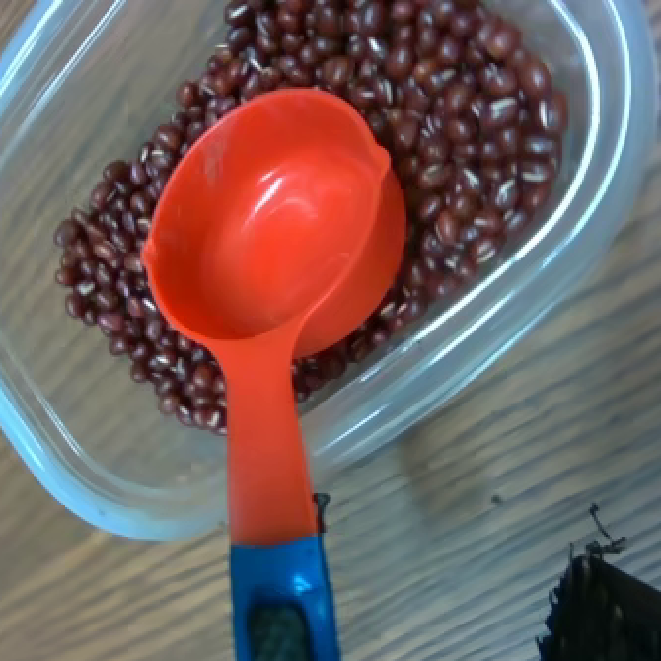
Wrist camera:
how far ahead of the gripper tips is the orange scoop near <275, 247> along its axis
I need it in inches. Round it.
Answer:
4 in.
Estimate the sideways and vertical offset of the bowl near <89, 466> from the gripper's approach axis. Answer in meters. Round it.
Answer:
0.04 m left; 0.02 m down.
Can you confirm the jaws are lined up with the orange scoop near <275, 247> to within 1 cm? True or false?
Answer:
False.
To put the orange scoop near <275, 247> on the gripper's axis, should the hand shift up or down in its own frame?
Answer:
Up.
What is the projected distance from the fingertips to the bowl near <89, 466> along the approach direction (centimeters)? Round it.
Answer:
6 cm.
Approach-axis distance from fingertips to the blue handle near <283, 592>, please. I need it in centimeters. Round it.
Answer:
2 cm.
